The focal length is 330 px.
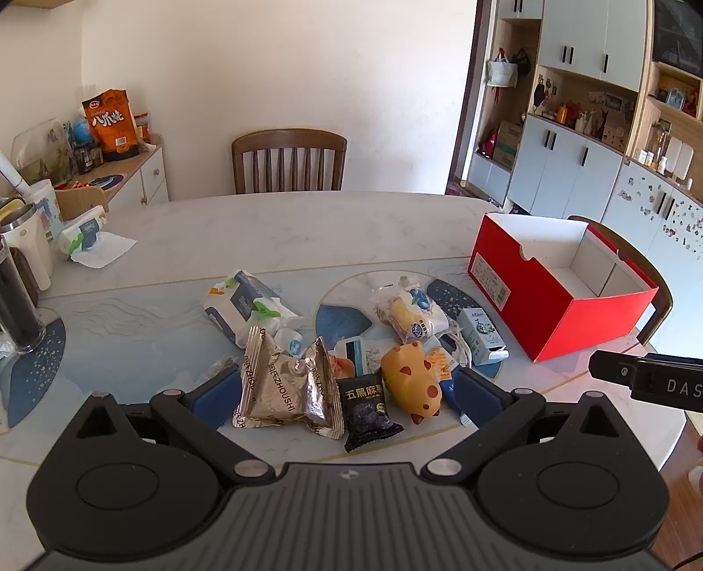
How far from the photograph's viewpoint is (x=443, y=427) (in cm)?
30.2

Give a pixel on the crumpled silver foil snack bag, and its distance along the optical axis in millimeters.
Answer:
(281, 387), 280 millimeters

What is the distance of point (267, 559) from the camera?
3.6 centimetres

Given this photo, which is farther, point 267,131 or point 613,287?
point 267,131

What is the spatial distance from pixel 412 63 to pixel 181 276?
4.148 ft

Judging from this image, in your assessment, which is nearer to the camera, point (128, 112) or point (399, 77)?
point (128, 112)

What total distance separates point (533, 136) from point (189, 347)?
281.9cm

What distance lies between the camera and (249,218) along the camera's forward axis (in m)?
0.609

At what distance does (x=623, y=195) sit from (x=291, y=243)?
214.9 cm

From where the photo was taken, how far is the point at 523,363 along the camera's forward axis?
0.376 metres

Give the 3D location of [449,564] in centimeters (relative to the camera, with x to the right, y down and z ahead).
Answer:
(1.5, 4.1, 3.5)

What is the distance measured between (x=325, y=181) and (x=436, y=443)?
122.3 cm

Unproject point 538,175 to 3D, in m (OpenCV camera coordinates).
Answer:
(1.530, -0.940, 2.202)

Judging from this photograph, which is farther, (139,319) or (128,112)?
(128,112)

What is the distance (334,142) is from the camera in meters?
1.204

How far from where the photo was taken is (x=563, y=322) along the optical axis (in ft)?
1.095

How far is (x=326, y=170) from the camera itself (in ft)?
4.266

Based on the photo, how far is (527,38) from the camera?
2.083 meters
